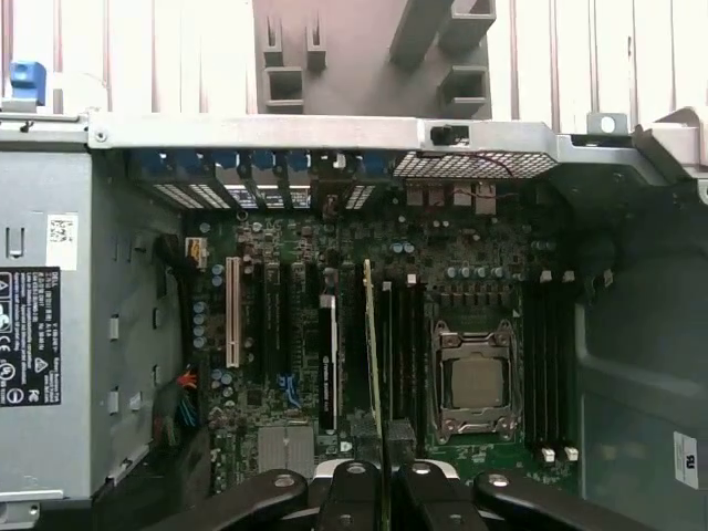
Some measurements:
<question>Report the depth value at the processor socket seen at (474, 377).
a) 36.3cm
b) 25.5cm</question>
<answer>a) 36.3cm</answer>
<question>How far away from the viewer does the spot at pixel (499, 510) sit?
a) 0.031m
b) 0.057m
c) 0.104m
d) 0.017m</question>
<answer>c) 0.104m</answer>
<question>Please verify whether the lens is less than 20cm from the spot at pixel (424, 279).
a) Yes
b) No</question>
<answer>b) No</answer>
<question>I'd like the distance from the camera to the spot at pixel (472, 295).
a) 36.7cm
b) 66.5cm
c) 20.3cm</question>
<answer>a) 36.7cm</answer>
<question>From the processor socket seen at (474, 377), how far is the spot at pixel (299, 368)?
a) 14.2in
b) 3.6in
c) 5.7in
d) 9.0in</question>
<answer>c) 5.7in</answer>
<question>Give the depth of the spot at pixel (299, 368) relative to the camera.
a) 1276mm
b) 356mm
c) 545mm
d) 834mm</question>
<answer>b) 356mm</answer>
